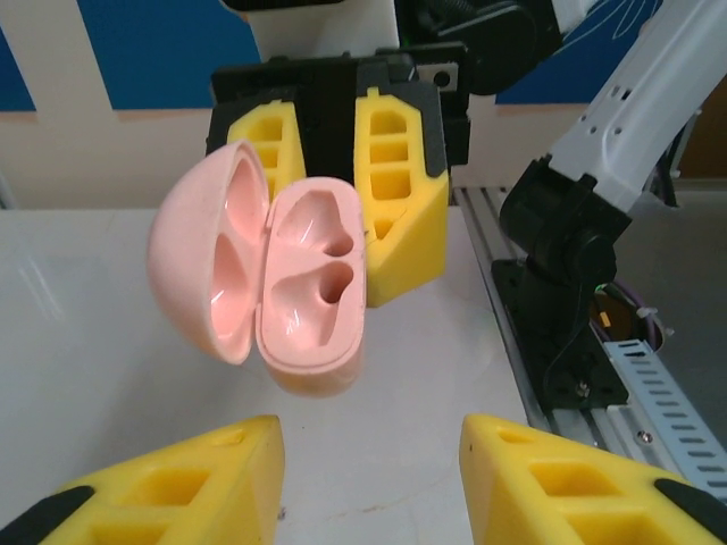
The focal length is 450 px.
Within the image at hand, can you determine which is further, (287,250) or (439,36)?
(439,36)

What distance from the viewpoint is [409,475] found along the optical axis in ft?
1.007

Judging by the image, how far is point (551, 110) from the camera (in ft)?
2.050

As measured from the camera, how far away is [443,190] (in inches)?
4.70

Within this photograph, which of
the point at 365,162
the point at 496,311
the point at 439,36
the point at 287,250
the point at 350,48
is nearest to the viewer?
the point at 287,250

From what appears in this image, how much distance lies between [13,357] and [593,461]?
0.501m

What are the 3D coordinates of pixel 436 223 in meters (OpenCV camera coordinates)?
(0.020, -0.013, 0.122)

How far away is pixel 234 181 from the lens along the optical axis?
0.091 meters

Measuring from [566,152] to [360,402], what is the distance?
0.252 metres

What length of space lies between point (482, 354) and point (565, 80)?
0.422 m

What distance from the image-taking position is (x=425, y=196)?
11.7cm

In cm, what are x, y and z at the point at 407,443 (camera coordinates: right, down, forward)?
(3.1, 12.8, 32.8)

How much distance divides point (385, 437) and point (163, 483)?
28.4 centimetres

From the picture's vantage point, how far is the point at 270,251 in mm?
93

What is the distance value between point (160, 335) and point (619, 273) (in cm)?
49.2

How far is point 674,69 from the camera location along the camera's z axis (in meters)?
0.293

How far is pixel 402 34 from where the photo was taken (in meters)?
0.224

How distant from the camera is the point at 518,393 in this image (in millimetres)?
363

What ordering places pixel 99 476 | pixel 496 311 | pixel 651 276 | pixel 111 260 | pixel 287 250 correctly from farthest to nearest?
pixel 111 260 > pixel 651 276 > pixel 496 311 > pixel 287 250 > pixel 99 476

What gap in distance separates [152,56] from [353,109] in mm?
566

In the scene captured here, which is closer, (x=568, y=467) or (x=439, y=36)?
(x=568, y=467)

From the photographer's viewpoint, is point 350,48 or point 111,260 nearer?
point 350,48

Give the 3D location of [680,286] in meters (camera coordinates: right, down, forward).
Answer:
(0.340, 0.018, 0.475)
